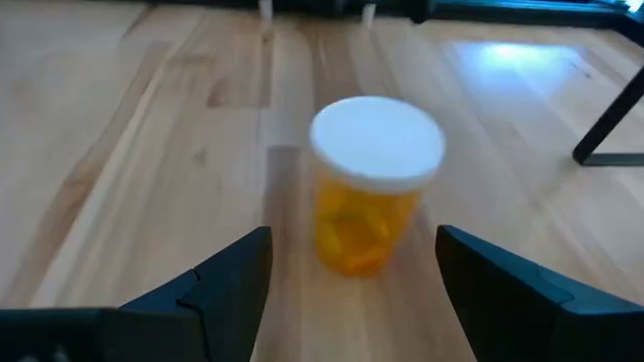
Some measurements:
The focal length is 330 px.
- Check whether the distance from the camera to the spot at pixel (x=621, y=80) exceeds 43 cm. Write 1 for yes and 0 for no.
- 0
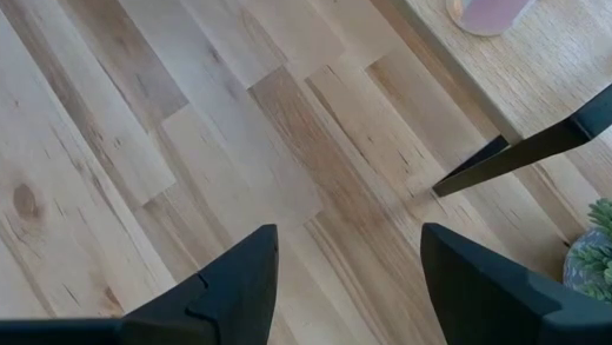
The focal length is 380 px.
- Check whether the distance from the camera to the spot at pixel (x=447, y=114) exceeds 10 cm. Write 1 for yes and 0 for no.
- 1
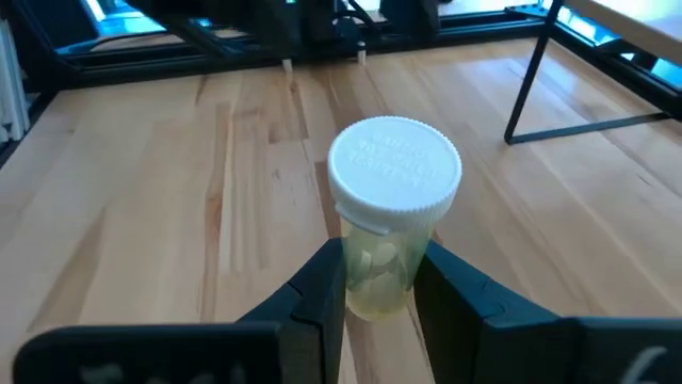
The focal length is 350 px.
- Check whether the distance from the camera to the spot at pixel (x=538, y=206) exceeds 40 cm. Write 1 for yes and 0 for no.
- 0
